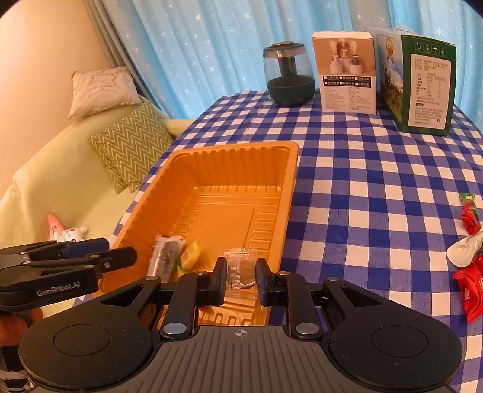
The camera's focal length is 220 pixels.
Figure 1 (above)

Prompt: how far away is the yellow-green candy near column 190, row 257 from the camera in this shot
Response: 278 mm

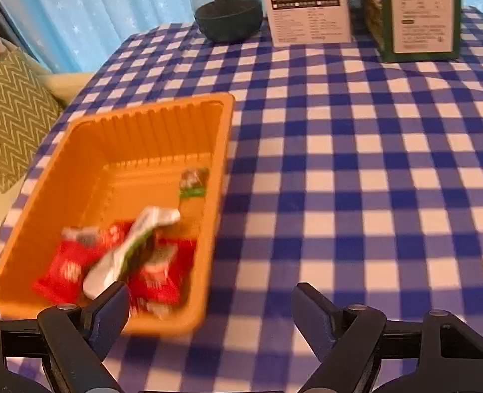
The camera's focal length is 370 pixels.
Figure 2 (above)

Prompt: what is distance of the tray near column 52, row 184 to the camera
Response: 379 mm

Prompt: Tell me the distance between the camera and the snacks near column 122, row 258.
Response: 315 mm

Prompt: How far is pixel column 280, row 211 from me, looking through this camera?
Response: 363 mm

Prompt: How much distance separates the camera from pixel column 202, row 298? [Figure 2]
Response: 245 mm

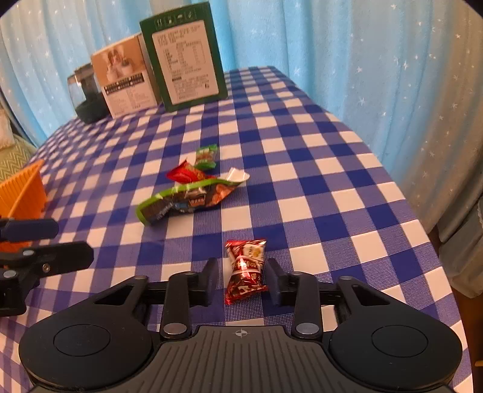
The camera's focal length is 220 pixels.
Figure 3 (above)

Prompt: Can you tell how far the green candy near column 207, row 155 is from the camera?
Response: 269 mm

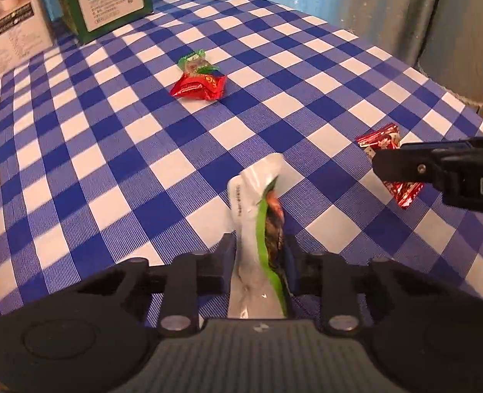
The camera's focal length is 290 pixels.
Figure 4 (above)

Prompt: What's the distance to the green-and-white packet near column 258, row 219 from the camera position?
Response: 147 mm

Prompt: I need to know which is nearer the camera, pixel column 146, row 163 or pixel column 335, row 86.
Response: Pixel column 146, row 163

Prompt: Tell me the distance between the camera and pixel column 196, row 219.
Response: 188 mm

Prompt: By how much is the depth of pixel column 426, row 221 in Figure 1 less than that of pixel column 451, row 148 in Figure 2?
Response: 142 mm

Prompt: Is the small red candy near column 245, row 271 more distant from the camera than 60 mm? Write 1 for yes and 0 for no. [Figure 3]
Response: 1

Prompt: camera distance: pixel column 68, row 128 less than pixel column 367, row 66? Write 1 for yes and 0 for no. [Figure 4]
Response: 1

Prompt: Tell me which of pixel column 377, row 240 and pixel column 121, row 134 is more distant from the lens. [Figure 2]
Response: Pixel column 121, row 134

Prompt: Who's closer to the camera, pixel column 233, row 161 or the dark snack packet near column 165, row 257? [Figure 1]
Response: The dark snack packet near column 165, row 257

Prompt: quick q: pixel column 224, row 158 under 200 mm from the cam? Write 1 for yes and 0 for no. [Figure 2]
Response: 0

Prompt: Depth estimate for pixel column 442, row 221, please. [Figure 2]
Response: 314 mm

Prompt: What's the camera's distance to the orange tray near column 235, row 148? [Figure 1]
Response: 333 mm

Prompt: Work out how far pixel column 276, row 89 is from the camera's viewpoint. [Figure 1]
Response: 510 mm

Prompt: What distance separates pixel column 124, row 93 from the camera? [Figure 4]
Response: 259 mm

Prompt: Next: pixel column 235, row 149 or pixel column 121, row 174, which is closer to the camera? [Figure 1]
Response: Pixel column 235, row 149

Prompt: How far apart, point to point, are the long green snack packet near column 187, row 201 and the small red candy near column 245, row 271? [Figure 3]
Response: 96 mm

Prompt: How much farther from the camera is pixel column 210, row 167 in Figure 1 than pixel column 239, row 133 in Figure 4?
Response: 140 mm

